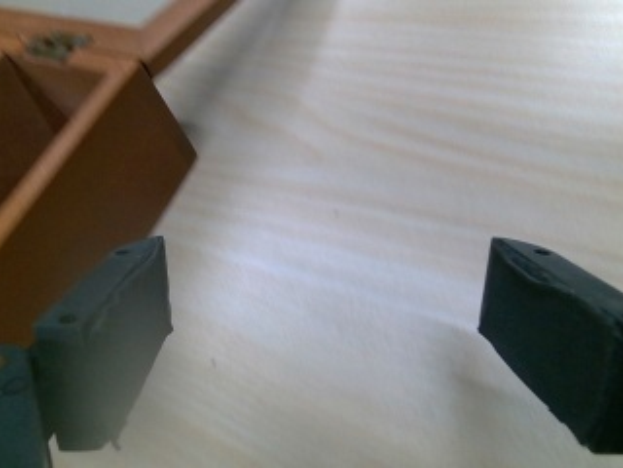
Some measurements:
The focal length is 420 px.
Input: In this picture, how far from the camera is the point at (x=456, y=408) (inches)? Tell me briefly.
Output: The estimated depth of the point at (x=456, y=408) from the camera is 4.8 in.
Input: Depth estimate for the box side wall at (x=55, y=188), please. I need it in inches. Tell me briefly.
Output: The box side wall at (x=55, y=188) has a depth from the camera of 4.8 in.
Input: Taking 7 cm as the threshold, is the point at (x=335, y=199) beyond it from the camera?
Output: Yes
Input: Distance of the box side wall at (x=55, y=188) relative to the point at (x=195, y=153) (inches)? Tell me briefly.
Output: distance from the point at (x=195, y=153) to the box side wall at (x=55, y=188) is roughly 2.7 in
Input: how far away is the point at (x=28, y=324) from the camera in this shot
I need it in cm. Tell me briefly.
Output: The point at (x=28, y=324) sits 10.7 cm from the camera.
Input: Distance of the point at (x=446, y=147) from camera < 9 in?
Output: Yes
